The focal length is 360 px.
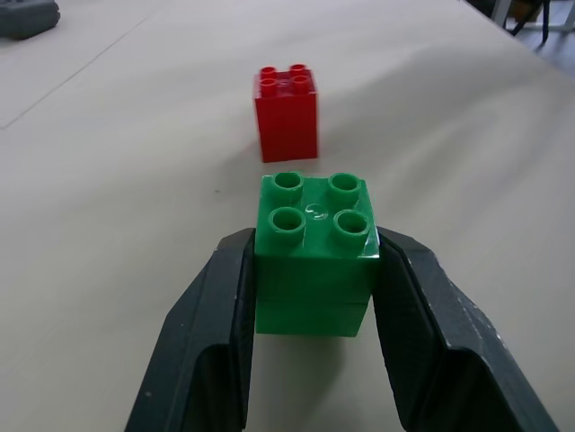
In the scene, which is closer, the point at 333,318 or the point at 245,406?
the point at 245,406

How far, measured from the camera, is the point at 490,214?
148 mm

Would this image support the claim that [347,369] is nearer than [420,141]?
Yes

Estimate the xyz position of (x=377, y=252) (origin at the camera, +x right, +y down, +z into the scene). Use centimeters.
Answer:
(2.2, 0.8, 8.5)

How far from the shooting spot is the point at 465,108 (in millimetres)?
223

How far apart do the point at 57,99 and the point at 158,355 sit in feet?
1.022

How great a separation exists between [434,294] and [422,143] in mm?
151

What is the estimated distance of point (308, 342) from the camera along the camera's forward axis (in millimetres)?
100

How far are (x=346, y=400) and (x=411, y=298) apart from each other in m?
0.038

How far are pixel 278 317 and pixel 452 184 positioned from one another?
112 millimetres

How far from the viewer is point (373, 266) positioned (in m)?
0.086

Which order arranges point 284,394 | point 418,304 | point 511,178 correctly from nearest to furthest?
point 418,304
point 284,394
point 511,178

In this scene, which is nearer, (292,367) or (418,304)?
(418,304)

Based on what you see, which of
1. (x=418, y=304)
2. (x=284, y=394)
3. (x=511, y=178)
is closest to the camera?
(x=418, y=304)

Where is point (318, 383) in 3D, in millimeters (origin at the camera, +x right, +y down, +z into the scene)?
(9, 44, 94)

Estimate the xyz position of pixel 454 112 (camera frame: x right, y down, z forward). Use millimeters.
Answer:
(106, -67, 221)

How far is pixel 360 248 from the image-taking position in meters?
0.086

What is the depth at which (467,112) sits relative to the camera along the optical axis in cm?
22.0

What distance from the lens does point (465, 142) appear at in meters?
0.194

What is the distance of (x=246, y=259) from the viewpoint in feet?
0.262

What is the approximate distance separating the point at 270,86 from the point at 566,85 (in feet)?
0.687

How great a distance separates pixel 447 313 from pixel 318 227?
1.51 inches

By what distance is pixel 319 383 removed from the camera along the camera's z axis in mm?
94
